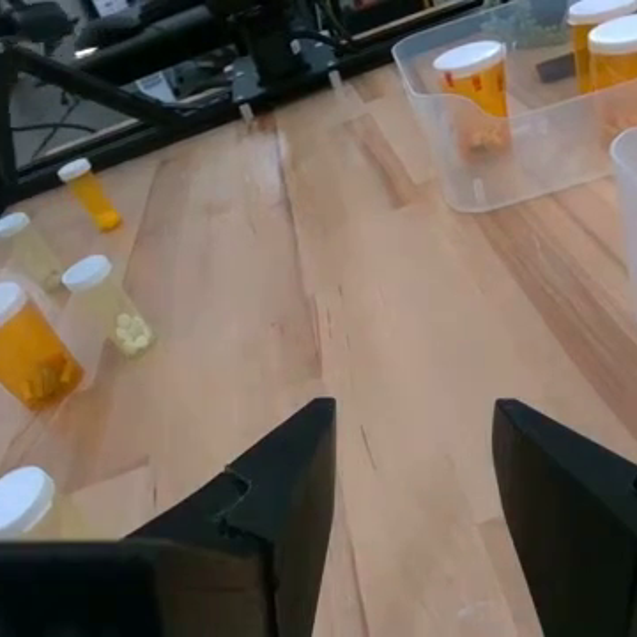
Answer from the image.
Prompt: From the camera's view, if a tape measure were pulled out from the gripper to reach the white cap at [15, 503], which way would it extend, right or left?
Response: left

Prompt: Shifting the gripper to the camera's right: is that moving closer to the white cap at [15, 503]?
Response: no

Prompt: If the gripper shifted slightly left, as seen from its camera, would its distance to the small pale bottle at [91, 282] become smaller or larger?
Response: smaller

